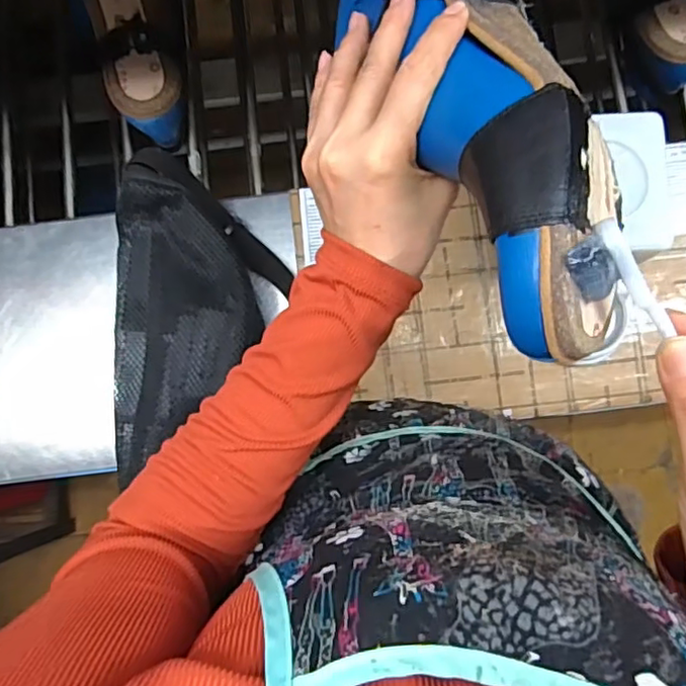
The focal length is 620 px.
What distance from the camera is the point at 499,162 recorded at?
0.748ft

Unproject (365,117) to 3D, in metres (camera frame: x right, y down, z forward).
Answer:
(0.012, -0.106, 0.282)

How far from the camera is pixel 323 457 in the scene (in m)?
0.416

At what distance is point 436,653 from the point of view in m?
0.184

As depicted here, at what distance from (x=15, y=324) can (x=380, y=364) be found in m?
0.344

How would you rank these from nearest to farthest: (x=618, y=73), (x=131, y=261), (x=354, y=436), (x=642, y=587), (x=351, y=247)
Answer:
(x=642, y=587) < (x=351, y=247) < (x=354, y=436) < (x=131, y=261) < (x=618, y=73)

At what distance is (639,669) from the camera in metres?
0.196

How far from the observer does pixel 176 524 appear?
13.07 inches

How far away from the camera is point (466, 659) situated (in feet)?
0.601

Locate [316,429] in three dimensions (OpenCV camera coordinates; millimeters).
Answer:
(-13, 46, 343)

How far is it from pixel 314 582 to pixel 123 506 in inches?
6.53

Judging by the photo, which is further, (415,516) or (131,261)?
(131,261)

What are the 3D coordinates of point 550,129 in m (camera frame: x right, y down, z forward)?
(0.076, -0.078, 0.216)

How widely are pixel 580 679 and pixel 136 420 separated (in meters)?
0.404

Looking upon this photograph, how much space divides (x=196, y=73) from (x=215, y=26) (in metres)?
0.074

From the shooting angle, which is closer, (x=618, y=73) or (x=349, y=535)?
(x=349, y=535)

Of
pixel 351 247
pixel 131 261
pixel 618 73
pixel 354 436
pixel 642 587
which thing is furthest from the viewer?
pixel 618 73

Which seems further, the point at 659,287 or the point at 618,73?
the point at 618,73

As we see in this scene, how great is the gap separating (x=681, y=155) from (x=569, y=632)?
51.5cm

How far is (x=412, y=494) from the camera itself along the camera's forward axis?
323 mm

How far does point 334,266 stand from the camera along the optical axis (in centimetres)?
31.3

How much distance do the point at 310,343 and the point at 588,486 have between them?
23.6 centimetres

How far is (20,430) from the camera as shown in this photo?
0.593 metres
